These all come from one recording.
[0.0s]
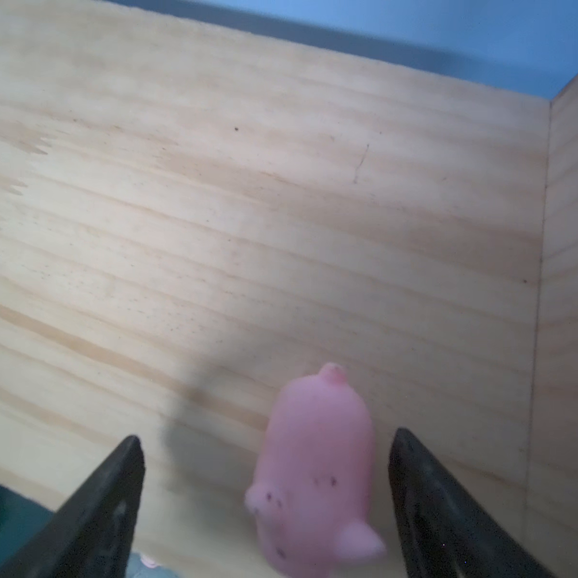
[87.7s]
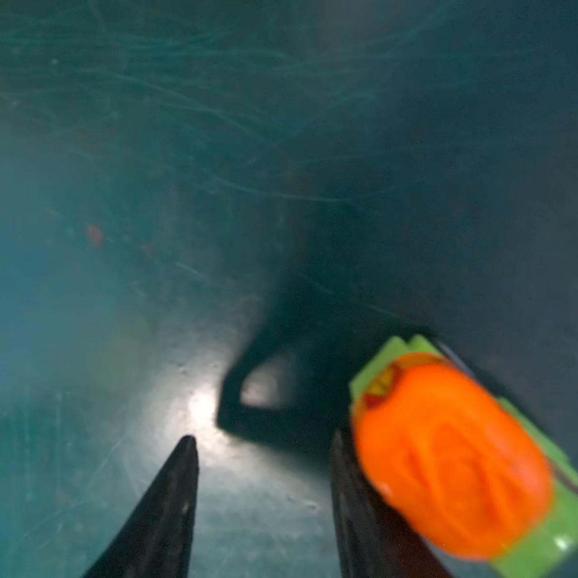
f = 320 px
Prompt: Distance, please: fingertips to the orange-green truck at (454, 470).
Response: Around 2.2 in.

